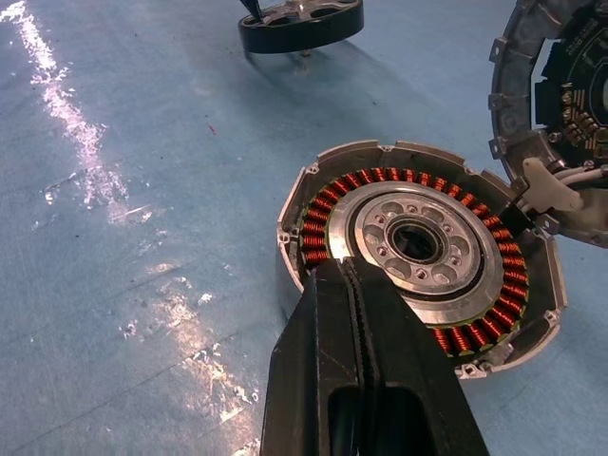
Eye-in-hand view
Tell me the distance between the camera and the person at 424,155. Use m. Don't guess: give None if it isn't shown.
None

I want to know how far the surface at 207,279 is from the camera. Use m.
Approx. 0.147 metres.

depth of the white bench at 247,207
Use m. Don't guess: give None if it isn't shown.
None

